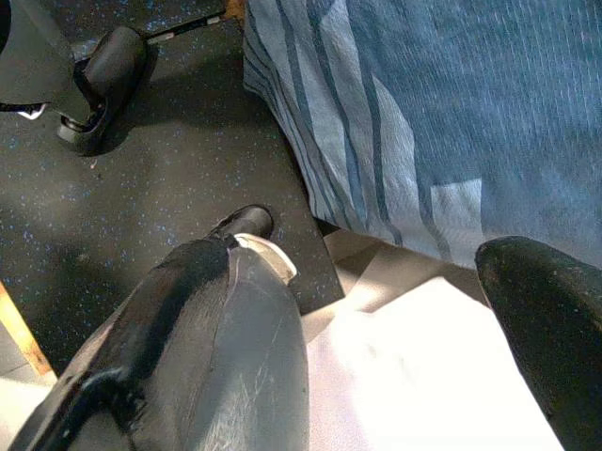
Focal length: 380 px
What's farther from the viewpoint: the dark floor seen at (x=141, y=189) or the spot at pixel (x=542, y=340)?
Answer:
the dark floor seen at (x=141, y=189)
Depth-wise, which is further back, the spot at pixel (x=113, y=61) or the spot at pixel (x=556, y=423)?
Answer:
the spot at pixel (x=113, y=61)
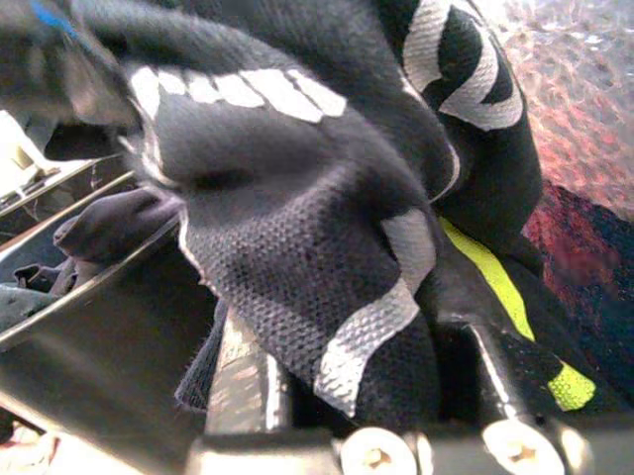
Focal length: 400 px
What's farther from the viewpoint: the knit seen at (x=297, y=197) or the spot at pixel (x=73, y=341)?
Answer:
the spot at pixel (x=73, y=341)
Depth-wise, which is further back, the spot at pixel (x=77, y=428) or the spot at pixel (x=222, y=281)?
Answer:
the spot at pixel (x=77, y=428)
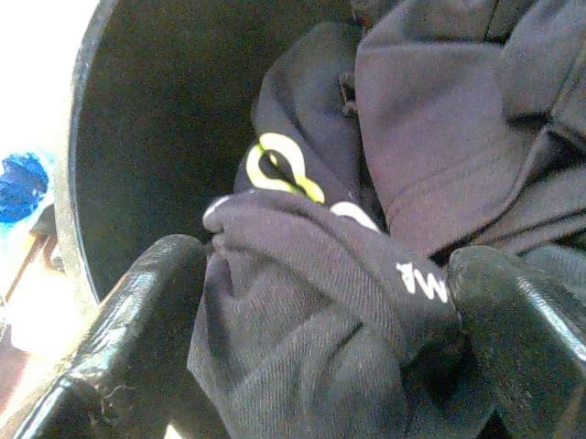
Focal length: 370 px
What's farther from the viewpoint: the spot at pixel (x=59, y=206) or the dark garment seen at (x=320, y=274)?
Answer:
the spot at pixel (x=59, y=206)
Depth-wise, which is further back, the spot at pixel (x=309, y=152) or the spot at pixel (x=491, y=214)?
Answer:
the spot at pixel (x=309, y=152)
